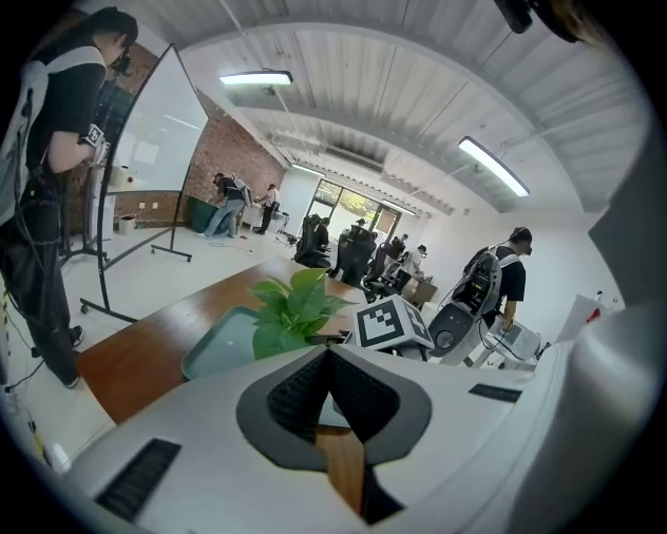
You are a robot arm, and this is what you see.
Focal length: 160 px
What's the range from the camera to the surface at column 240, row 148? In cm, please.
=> About 298 cm.
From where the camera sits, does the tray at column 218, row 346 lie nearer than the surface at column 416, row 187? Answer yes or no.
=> yes
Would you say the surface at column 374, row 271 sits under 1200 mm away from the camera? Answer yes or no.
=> no
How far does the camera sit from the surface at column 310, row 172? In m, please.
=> About 4.68 m from the camera.
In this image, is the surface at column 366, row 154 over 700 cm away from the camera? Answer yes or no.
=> no
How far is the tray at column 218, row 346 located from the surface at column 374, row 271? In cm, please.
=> It comes to 236 cm.
